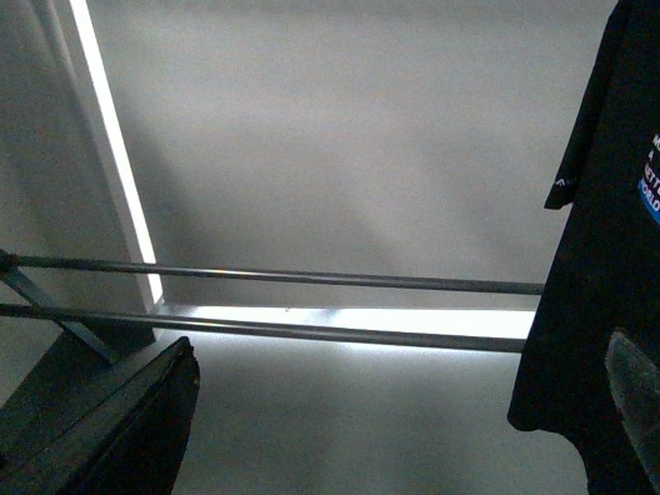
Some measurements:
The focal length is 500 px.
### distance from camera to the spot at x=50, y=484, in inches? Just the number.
2.6

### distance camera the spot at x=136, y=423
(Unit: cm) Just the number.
7.9

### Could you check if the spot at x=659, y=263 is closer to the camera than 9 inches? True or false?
false

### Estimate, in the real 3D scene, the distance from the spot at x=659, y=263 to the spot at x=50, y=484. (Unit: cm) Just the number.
64.5

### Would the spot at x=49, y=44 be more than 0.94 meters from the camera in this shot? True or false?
true

